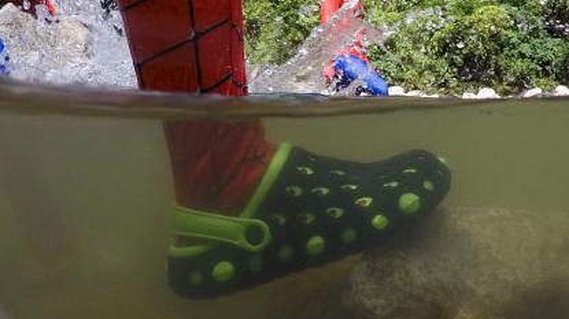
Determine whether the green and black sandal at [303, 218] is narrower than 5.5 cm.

No.

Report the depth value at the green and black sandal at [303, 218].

About 141 cm.

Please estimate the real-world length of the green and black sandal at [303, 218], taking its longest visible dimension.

About 30 cm.

